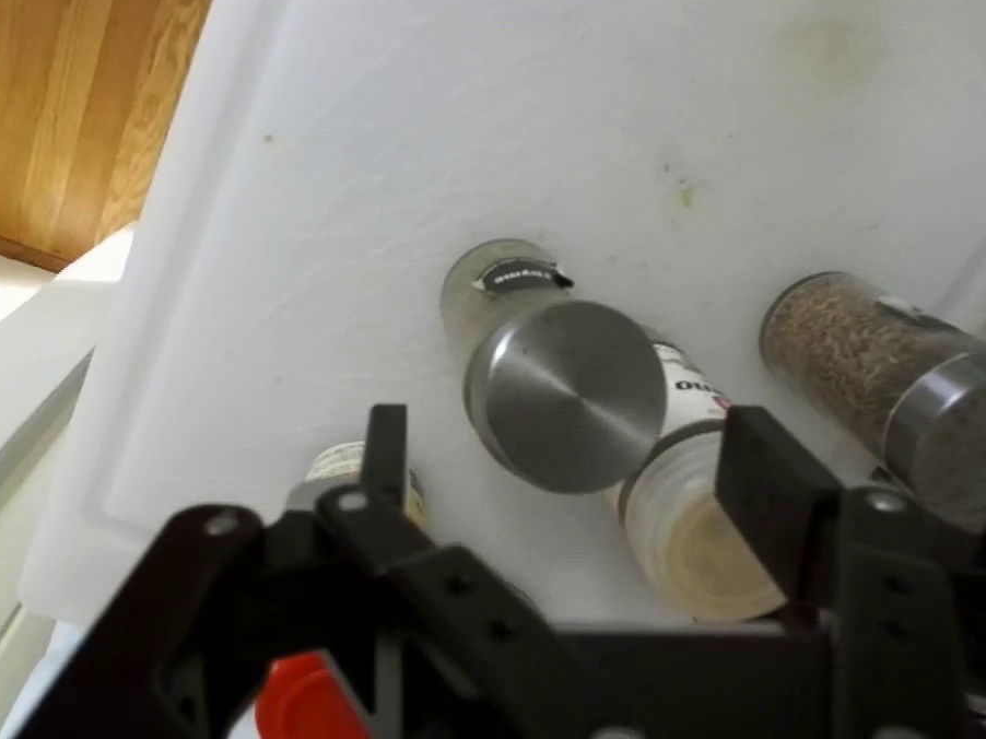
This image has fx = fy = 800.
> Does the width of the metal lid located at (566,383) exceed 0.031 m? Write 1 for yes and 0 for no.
1
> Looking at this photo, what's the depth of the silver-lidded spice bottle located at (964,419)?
Maybe 0.199 m.
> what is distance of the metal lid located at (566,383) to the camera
About 0.180 m.
